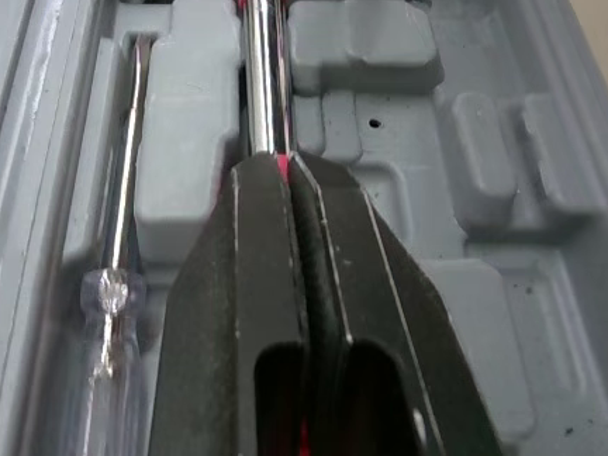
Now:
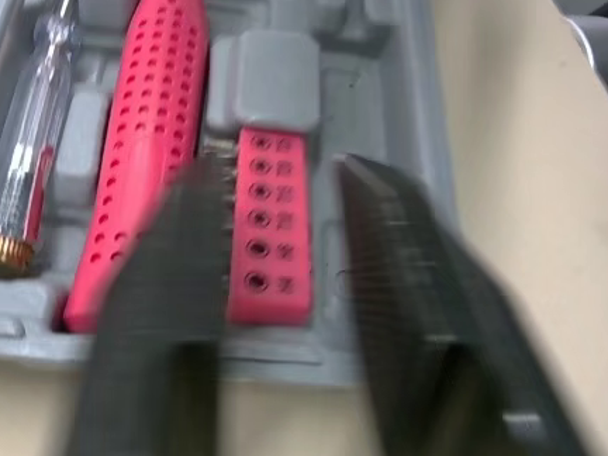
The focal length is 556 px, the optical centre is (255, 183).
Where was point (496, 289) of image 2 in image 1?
on the gripper
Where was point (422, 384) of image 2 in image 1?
on the gripper
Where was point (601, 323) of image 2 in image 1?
out of view
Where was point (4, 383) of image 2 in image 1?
out of view
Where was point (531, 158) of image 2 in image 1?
out of view
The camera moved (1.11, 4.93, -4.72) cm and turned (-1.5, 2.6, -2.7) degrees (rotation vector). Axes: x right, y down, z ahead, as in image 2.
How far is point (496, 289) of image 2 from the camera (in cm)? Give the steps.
Same point in image 1: it moves with the camera, so can't triangulate
Estimated depth: about 6.7 cm
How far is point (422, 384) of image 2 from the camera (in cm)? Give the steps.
Same point in image 1: it moves with the camera, so can't triangulate
Estimated depth: about 6.5 cm
